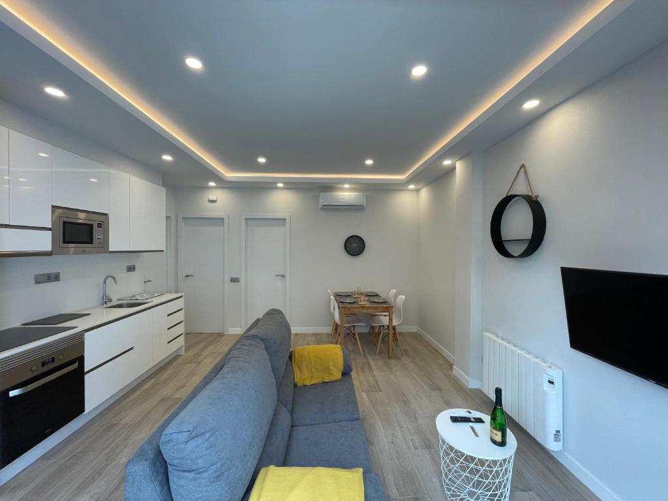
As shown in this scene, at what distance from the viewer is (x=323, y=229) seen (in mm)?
4770

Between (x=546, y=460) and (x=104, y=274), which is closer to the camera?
(x=546, y=460)

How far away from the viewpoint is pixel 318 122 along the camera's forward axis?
8.34ft

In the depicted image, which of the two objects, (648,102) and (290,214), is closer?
(648,102)

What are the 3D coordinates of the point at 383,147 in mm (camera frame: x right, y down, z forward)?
(601, -1263, 3137)

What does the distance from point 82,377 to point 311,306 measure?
3134mm

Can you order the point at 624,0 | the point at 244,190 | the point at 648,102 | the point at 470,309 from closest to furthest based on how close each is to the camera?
the point at 624,0 → the point at 648,102 → the point at 470,309 → the point at 244,190

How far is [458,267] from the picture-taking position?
10.3ft

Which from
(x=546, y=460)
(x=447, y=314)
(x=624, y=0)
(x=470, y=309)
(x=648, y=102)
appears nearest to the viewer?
(x=624, y=0)

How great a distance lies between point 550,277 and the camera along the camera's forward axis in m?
2.01

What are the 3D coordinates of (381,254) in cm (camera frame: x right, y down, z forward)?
(90, 8, 482)

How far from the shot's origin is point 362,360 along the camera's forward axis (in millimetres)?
3637

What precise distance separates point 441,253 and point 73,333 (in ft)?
13.8

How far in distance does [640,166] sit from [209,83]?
2.84 meters

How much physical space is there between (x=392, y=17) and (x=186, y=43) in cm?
122

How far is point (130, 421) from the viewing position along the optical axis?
235 cm

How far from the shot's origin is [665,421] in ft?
4.40

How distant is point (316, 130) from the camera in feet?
8.88

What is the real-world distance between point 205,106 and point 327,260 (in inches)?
121

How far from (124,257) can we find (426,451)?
391 cm

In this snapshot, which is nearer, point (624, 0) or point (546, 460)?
point (624, 0)

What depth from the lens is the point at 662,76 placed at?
1378mm

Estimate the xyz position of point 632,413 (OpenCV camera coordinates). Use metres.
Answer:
(1.72, 0.94, 1.48)
